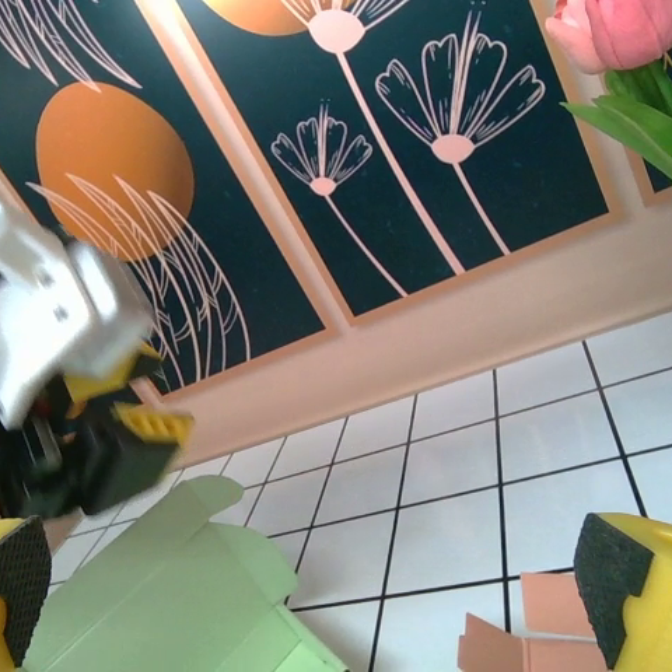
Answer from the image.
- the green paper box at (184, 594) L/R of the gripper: left
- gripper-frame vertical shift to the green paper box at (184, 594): down by 26.8 cm
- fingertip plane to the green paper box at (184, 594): 20.6 cm
